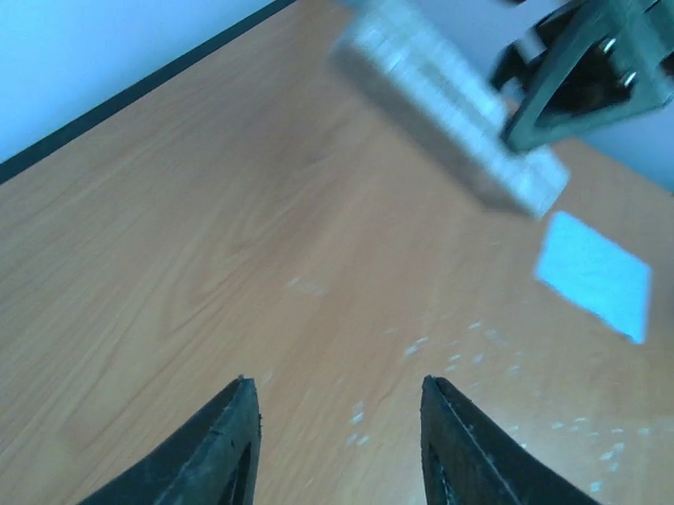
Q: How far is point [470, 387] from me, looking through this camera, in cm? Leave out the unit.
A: 37.2
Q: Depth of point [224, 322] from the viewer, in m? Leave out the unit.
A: 0.343
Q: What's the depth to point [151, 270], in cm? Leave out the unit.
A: 34.9
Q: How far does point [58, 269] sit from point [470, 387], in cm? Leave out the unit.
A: 36.4
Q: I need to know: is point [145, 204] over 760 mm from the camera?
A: No.
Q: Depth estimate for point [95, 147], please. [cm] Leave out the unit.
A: 39.9
